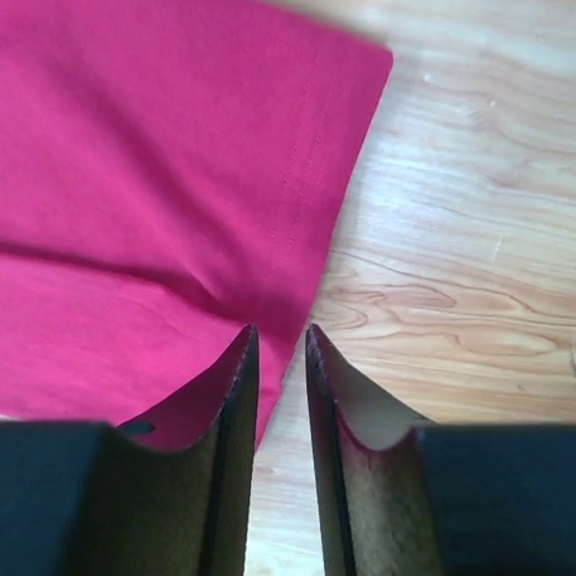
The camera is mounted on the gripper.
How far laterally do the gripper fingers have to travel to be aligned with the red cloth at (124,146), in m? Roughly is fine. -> 0.06 m to the left.
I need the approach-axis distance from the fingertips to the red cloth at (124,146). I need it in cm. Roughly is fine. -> About 7 cm.
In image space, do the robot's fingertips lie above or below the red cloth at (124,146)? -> Below.
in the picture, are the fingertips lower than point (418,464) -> No.
